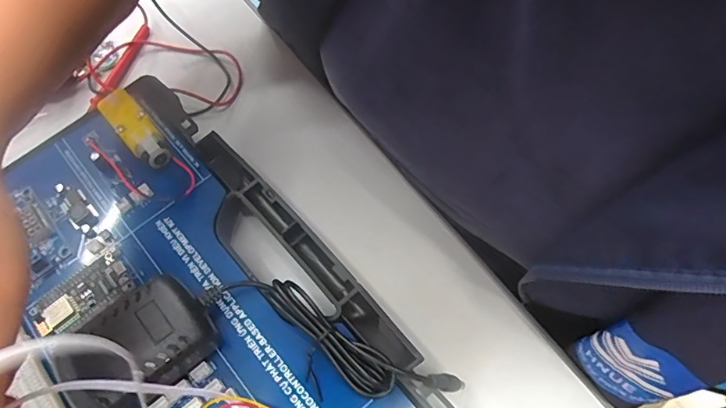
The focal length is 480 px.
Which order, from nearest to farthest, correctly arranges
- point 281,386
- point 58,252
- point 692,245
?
point 692,245
point 281,386
point 58,252

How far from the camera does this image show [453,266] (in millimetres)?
333

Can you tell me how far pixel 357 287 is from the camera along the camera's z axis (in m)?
0.278

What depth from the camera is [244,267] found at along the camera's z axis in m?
0.281

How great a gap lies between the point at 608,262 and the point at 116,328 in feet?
0.754

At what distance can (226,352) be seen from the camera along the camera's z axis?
0.261 m

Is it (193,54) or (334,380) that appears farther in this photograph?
(193,54)

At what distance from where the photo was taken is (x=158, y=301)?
23.9 centimetres

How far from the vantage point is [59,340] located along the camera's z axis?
0.489 ft

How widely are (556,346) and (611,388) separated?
0.040 m

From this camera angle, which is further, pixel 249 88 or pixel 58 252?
pixel 249 88

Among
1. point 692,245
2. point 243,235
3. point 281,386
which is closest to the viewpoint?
point 692,245

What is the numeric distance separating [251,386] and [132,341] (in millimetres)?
69

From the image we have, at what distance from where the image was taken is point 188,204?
0.302m

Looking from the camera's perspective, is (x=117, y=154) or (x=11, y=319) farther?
(x=117, y=154)

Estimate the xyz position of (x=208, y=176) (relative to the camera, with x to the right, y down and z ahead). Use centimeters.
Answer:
(-10.6, -1.8, 31.2)

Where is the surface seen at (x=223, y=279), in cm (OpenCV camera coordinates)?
(-8.6, 4.6, 27.9)

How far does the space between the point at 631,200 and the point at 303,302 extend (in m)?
0.165

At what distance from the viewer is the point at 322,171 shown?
0.353 metres

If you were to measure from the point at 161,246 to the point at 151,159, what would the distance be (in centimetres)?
5.8

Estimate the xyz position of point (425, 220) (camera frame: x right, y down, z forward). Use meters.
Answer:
(0.042, 0.012, 0.345)

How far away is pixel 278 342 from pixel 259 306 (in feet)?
0.082

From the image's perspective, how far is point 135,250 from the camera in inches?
11.14
